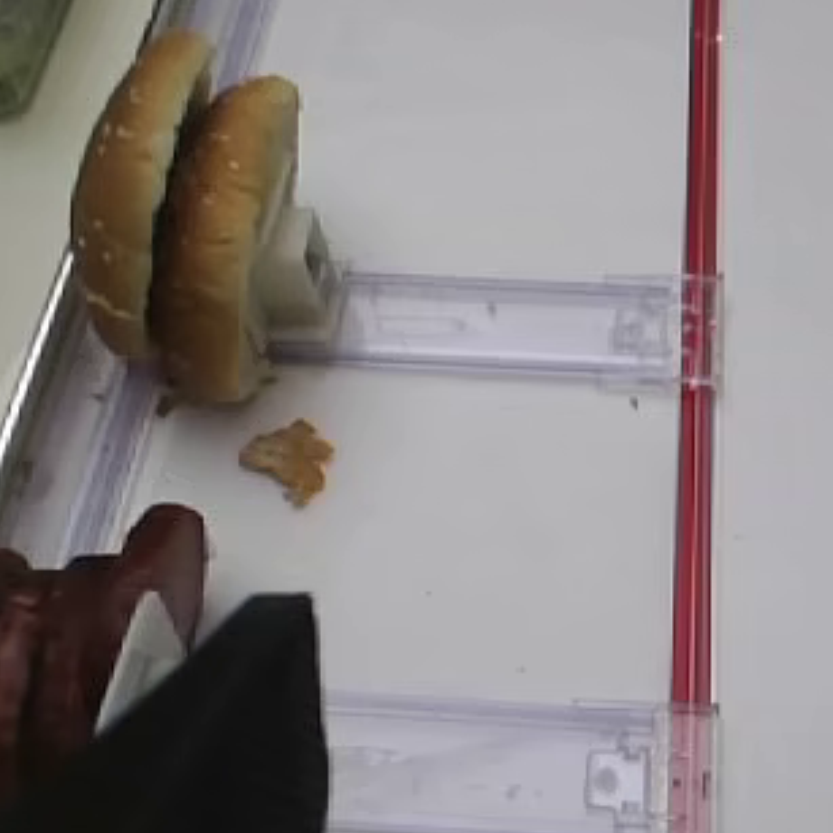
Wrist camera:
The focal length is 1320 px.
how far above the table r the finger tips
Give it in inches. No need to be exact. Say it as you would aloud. eight inches
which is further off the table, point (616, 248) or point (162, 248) point (162, 248)
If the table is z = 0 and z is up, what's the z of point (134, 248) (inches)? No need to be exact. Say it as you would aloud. three inches
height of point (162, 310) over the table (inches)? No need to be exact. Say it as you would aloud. two inches
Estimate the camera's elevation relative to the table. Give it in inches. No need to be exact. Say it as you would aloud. thirteen inches
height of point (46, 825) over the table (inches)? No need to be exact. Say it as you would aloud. ten inches
